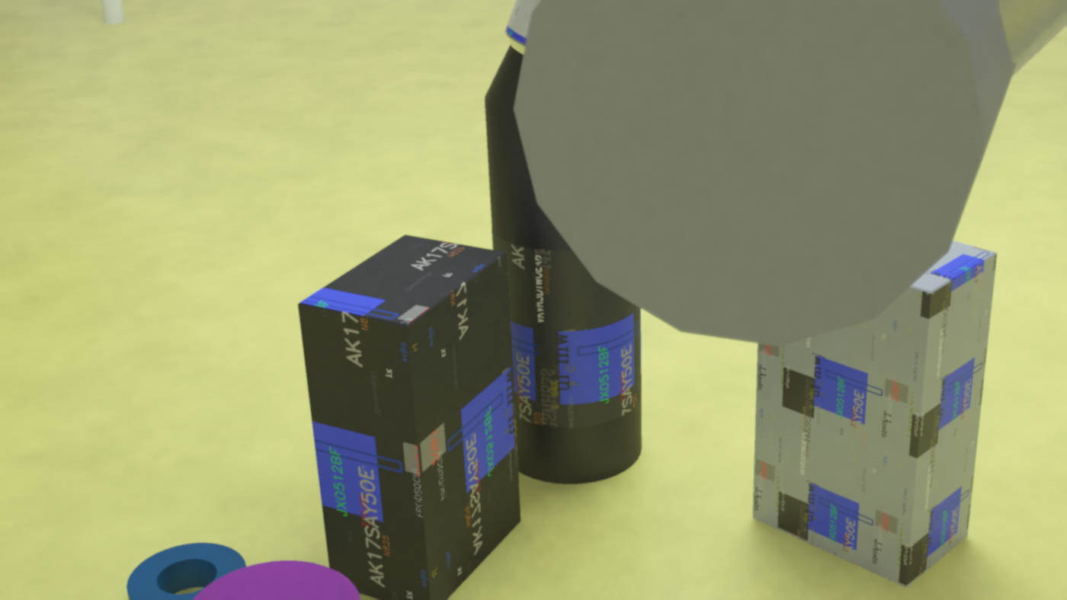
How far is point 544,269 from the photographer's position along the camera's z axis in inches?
32.07

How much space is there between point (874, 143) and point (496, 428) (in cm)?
50.6

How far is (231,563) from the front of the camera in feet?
2.55

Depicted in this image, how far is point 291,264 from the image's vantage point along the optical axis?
3.944ft

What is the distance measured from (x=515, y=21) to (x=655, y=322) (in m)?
0.49

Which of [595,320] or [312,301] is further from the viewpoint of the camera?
[595,320]

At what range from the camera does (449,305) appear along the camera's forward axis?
0.72 m

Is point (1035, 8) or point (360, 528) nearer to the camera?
point (1035, 8)

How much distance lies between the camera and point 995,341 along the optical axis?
1.02m

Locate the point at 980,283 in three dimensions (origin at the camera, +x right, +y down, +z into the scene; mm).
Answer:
(228, -8, 728)

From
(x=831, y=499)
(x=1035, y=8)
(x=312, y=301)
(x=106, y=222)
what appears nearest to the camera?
(x=1035, y=8)

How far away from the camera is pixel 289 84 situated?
170.0 centimetres

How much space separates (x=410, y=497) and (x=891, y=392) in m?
0.25

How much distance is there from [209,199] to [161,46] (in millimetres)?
615

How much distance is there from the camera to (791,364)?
77.1 cm

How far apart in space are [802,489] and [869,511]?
0.04 m

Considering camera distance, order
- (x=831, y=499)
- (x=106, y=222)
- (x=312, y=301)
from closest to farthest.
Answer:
(x=312, y=301) → (x=831, y=499) → (x=106, y=222)

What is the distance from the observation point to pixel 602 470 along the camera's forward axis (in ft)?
2.86

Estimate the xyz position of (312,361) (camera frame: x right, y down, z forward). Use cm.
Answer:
(-11.3, 3.1, 72.7)

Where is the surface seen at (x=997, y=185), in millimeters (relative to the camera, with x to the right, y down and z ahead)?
(423, -105, 1305)

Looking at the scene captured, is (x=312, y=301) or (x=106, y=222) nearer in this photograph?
(x=312, y=301)

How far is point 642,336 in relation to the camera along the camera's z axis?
105.2 centimetres
